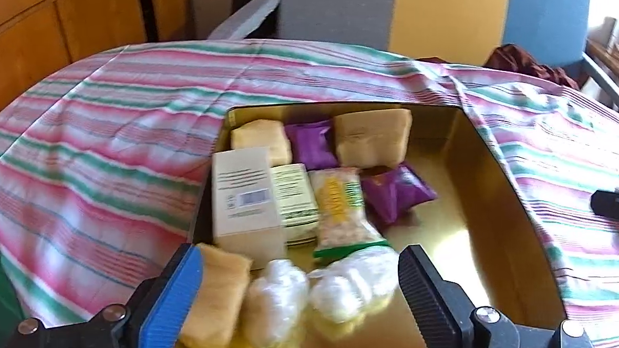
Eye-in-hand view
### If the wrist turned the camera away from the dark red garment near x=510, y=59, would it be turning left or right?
left

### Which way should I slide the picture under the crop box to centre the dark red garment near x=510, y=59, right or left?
left

